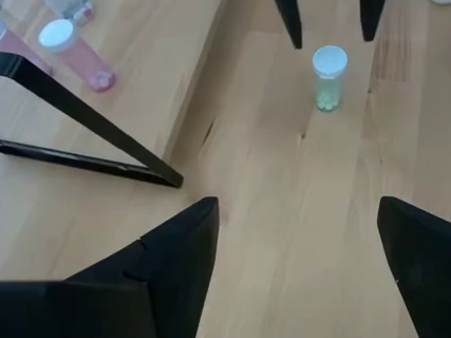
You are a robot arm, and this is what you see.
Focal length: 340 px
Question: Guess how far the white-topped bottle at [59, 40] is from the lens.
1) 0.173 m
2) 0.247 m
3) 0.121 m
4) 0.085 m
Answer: 2

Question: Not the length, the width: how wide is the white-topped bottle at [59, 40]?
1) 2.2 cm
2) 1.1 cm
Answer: 1

